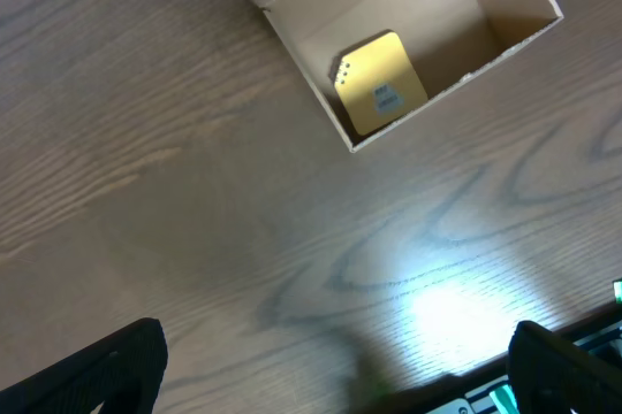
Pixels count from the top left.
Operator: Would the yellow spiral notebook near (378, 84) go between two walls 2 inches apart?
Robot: no
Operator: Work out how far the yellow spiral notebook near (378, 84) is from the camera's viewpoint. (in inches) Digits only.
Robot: 15.1
